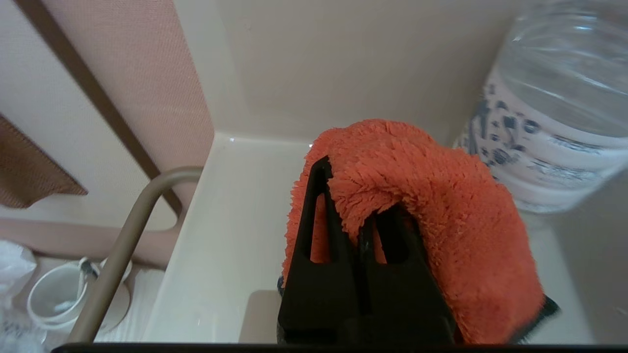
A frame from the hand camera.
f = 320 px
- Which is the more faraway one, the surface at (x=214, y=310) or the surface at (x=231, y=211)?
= surface at (x=231, y=211)
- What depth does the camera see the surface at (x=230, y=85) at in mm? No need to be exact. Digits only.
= 214
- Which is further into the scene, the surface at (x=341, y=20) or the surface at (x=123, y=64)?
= surface at (x=123, y=64)
